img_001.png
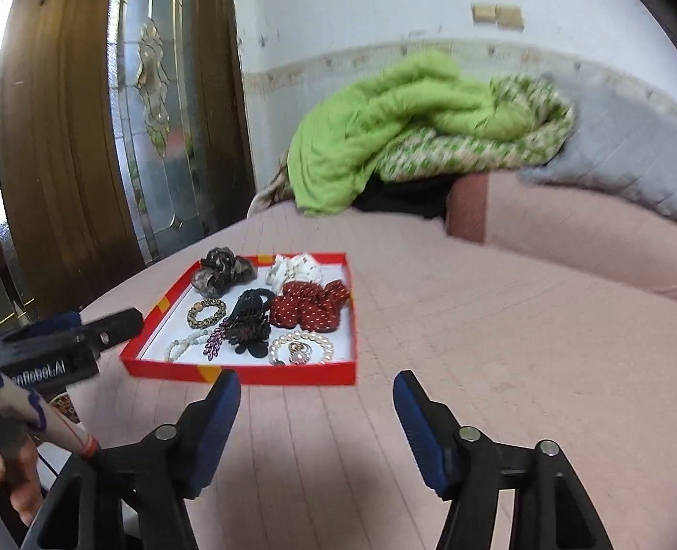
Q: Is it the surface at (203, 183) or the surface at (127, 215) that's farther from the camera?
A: the surface at (203, 183)
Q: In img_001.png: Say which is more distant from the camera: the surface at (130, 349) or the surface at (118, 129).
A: the surface at (118, 129)
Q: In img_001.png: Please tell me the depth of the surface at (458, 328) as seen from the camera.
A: 347 millimeters
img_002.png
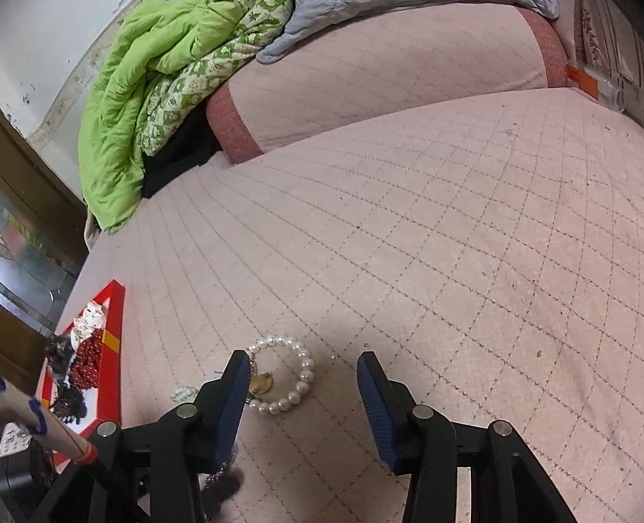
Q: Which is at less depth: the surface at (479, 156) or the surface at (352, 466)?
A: the surface at (352, 466)
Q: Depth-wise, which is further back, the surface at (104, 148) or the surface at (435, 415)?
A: the surface at (104, 148)
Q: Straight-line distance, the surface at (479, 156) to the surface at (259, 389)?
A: 332 millimeters
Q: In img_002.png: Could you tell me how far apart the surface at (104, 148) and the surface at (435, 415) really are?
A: 800 millimeters
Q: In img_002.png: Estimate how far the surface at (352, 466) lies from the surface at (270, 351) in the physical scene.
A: 115 millimeters
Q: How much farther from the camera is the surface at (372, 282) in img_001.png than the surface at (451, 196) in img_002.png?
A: 203 millimeters
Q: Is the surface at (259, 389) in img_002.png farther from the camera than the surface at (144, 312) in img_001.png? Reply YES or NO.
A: NO
